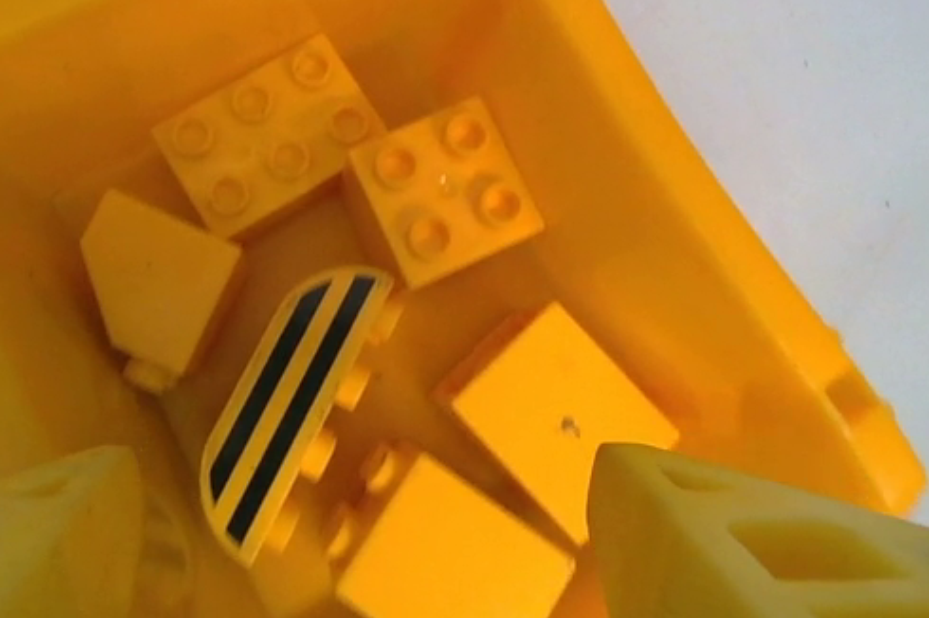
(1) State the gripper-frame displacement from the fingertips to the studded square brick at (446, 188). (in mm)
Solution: Expressed in the hand's own frame, the displacement to the studded square brick at (446, 188) is 17 millimetres to the right, 9 millimetres up and 71 millimetres forward.
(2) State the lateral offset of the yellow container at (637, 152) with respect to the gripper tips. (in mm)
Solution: The horizontal offset in the image from the tool tip to the yellow container at (637, 152) is 45 millimetres to the right.
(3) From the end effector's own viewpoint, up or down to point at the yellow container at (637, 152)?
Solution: In this camera frame, the fingers aim at the yellow container at (637, 152) once they move up.
